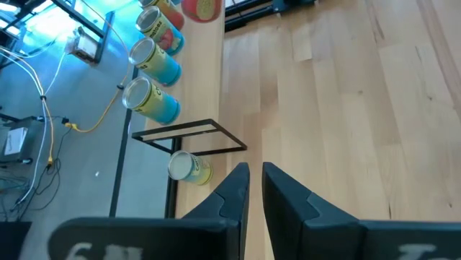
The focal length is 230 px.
Taking rightward in the camera view as positive, is the sideways position of the blue-labelled can located at x=145, y=98 minus that of the gripper positive or negative?
[A] positive
[B] negative
Answer: [B]
Scanning the photo bottom row first and moving up, which gets encountered earlier, the yellowish-labelled can located at x=189, y=168 or the blue-labelled can located at x=145, y=98?
[A] the yellowish-labelled can
[B] the blue-labelled can
Answer: [A]
If the photo were flipped upside down, which of the yellowish-labelled can located at x=189, y=168 or the blue-labelled can located at x=145, y=98 would end up nearer the top edge?
[A] the blue-labelled can
[B] the yellowish-labelled can
Answer: [B]
